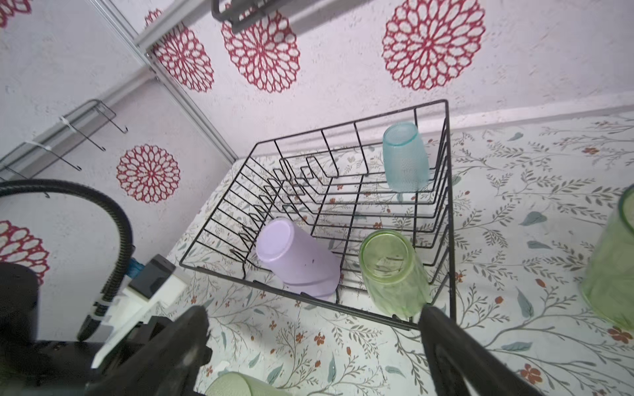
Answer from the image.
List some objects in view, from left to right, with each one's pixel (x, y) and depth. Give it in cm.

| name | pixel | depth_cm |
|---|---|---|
| purple plastic cup | [304, 265] | 29.3 |
| black wire dish rack | [330, 181] | 52.9 |
| green glass cup | [395, 278] | 23.5 |
| blue glass cup | [406, 166] | 36.4 |

